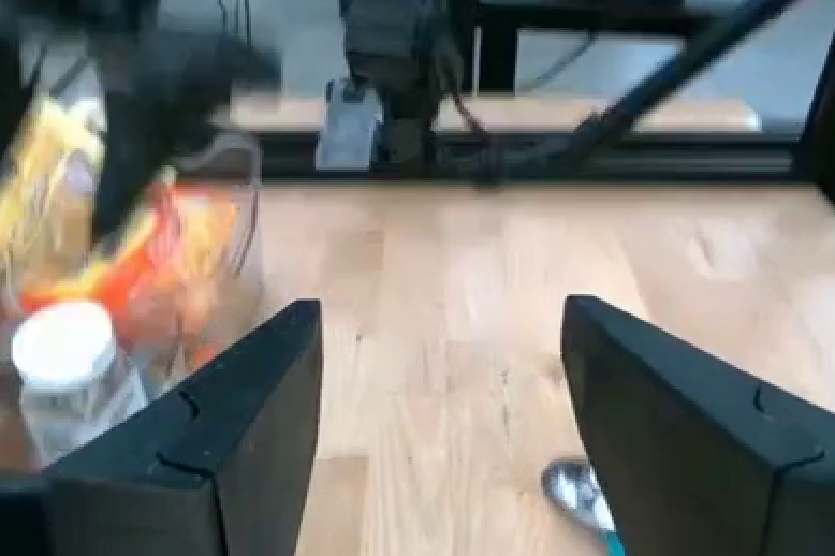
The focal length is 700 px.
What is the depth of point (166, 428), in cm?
6.5
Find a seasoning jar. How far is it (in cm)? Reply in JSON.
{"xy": [82, 393], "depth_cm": 31.7}
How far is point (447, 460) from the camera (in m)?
0.390
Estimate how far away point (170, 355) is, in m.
0.399
